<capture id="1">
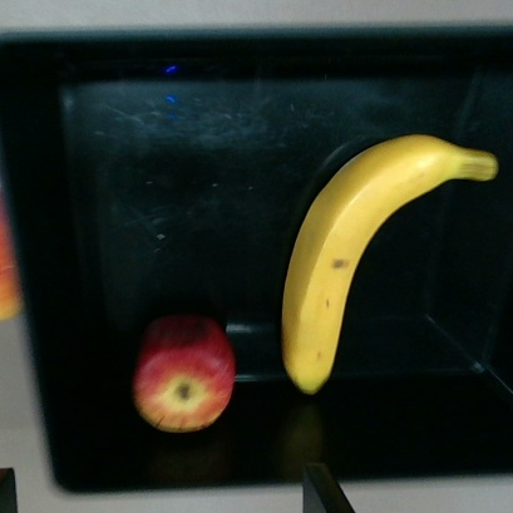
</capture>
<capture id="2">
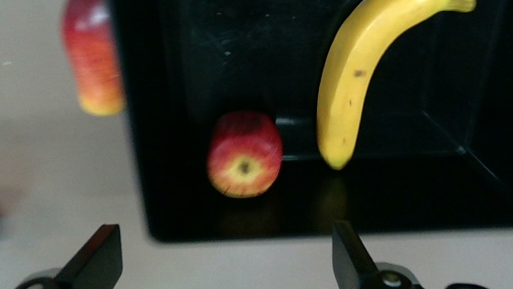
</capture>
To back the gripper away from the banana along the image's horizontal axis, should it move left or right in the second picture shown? Left.
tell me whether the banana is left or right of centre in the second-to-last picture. Right.
